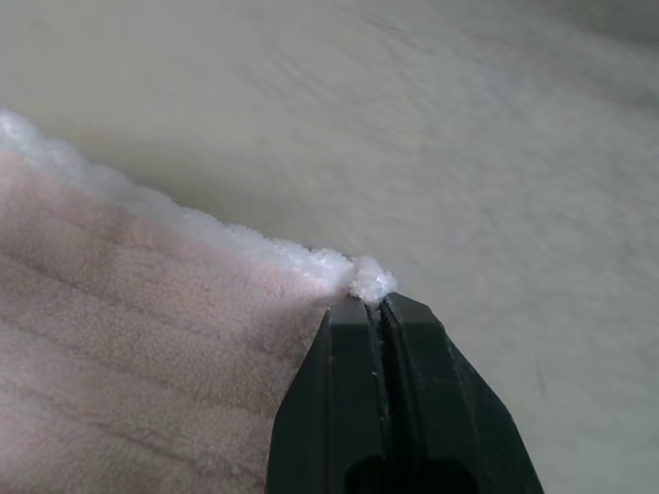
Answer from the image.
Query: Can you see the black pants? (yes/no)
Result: no
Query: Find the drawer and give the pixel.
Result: This photo doesn't show any drawer.
Query: distance from camera to the white corner tuft? A rough figure will do.
Result: It's 98 millimeters away.
